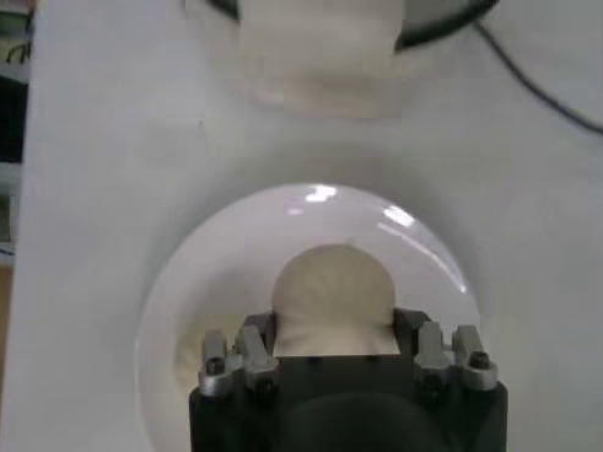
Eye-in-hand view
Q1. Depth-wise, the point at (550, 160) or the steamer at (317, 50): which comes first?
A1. the steamer at (317, 50)

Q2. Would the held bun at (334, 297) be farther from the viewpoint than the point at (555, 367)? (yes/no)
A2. no

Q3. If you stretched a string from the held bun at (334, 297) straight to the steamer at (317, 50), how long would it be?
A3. 13.2 cm

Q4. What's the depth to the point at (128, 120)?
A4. 40.0 cm

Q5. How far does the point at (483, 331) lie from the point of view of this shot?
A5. 39.4 cm

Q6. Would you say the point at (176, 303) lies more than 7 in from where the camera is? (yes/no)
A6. yes

